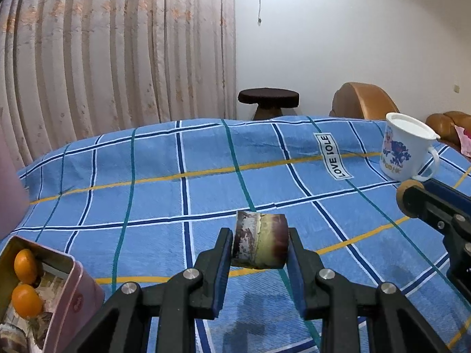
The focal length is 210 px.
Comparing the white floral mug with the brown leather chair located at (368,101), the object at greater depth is the brown leather chair.
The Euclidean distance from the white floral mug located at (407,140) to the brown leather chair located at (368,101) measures 104.2 cm.
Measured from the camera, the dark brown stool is 190.2 cm away.
